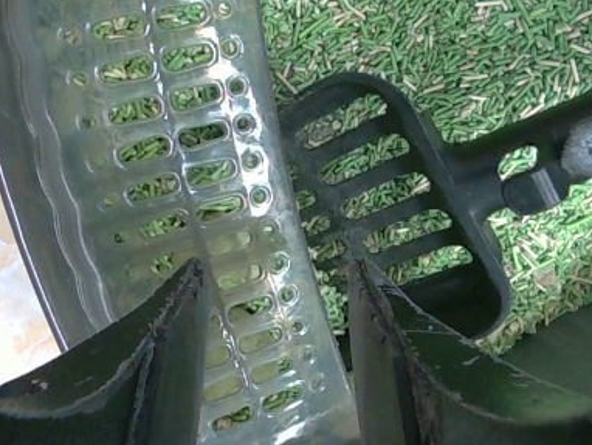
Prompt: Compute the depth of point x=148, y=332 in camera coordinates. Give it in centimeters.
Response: 9.8 cm

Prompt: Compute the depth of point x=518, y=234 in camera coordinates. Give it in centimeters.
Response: 24.5 cm

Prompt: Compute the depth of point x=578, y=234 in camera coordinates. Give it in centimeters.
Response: 25.8 cm

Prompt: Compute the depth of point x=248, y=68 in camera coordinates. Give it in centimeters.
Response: 15.7 cm

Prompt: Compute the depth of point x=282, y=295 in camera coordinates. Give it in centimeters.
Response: 17.3 cm

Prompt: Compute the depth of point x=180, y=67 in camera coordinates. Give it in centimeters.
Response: 15.0 cm

